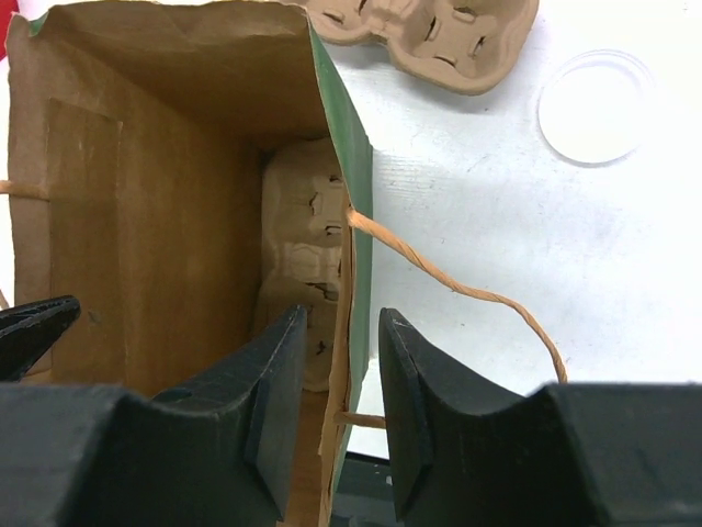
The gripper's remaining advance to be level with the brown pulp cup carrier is 303 mm.
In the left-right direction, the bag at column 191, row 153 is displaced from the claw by 99 mm to the left.
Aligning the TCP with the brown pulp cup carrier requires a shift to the right.
